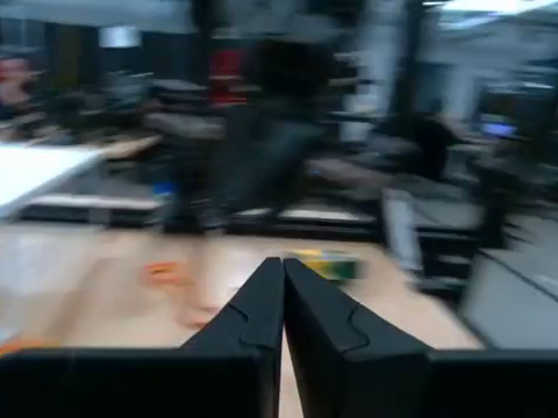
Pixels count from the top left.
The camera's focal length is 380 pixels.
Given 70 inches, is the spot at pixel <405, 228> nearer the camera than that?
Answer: Yes
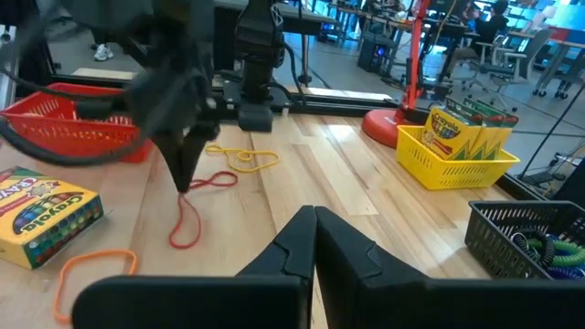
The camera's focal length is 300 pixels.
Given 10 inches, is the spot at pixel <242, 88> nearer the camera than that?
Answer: No
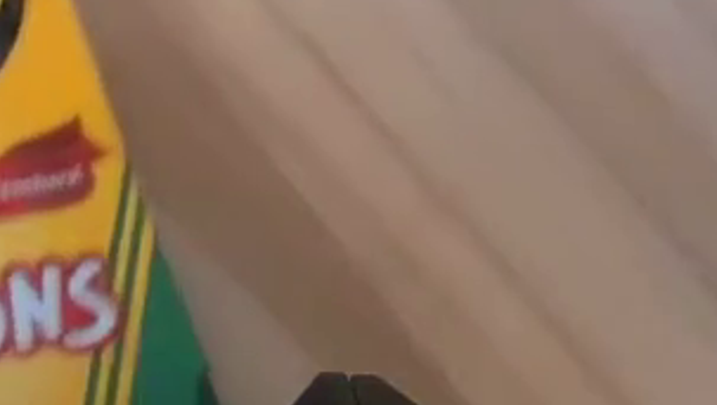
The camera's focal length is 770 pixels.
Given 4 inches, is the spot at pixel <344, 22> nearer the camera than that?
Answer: No
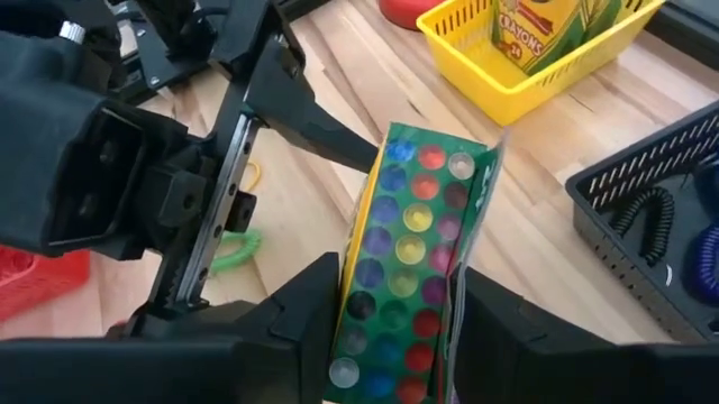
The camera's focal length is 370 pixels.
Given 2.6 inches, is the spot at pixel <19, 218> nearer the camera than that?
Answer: No
